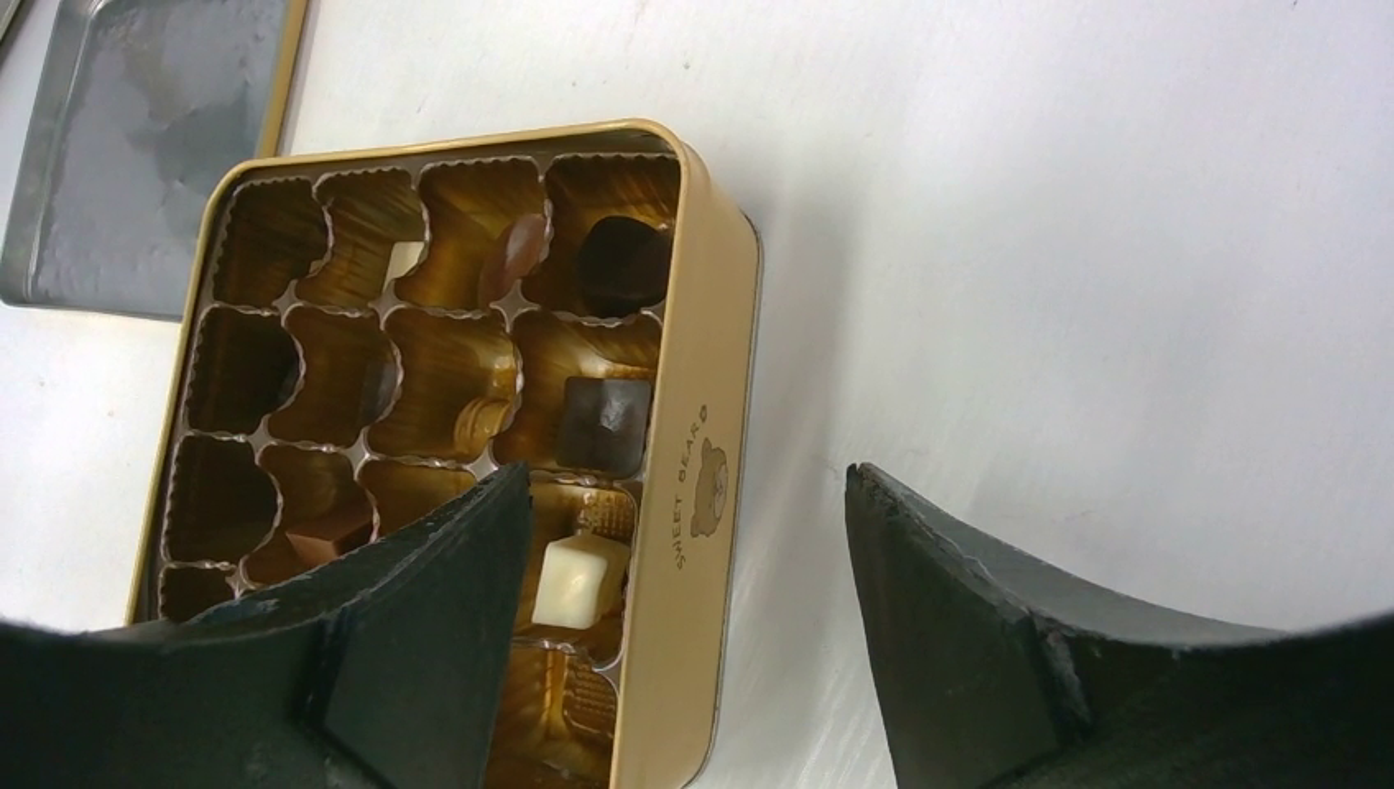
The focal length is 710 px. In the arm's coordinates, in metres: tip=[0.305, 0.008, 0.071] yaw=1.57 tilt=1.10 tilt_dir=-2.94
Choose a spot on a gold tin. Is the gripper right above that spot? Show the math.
Gold tin: pixel (365, 385)
Where the gripper would land: (774, 490)
Offset right in the picture ~ -0.133 m
Offset up in the picture ~ 0.036 m
Picture right, in the arm's axes = (cos(yaw), sin(yaw)) = (cos(1.57), sin(1.57)) = (0.001, 1.000)
Picture up, in the arm's axes = (-sin(yaw), cos(yaw)) = (-1.000, 0.001)
Move = offset right * picture right + offset up * picture up = -0.133 * (0.001, 1.000) + 0.036 * (-1.000, 0.001) = (-0.036, -0.133) m
New position = tip + move = (0.305, 0.008) + (-0.036, -0.133) = (0.269, -0.125) m
Distance to move = sqrt((-0.036)**2 + (-0.133)**2) = 0.138 m
Lined up (within 0.02 m)? 0.138 >= 0.02, so no
